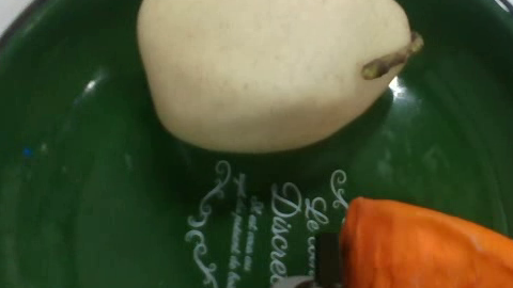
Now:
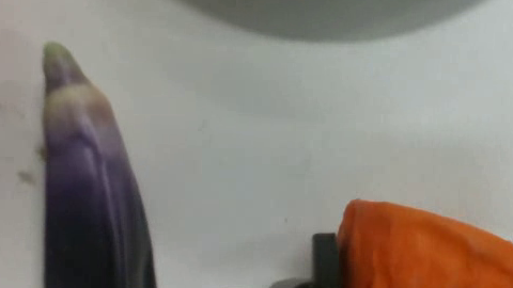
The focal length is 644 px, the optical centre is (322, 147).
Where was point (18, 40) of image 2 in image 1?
out of view
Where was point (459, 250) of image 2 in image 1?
moved
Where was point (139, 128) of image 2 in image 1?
out of view
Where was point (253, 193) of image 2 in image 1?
out of view
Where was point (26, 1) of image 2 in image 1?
out of view
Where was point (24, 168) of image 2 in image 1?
out of view
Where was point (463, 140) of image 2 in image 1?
out of view
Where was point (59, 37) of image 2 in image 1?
out of view
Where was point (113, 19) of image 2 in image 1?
out of view
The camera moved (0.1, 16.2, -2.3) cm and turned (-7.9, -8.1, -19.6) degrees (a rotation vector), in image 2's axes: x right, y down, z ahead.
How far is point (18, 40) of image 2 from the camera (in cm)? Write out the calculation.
Same point in image 1: out of view, so can't triangulate
Estimated depth ≈ 26.3 cm
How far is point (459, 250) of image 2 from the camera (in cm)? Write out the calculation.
Same point in image 1: it moved, so can't triangulate
Estimated depth ≈ 15.8 cm
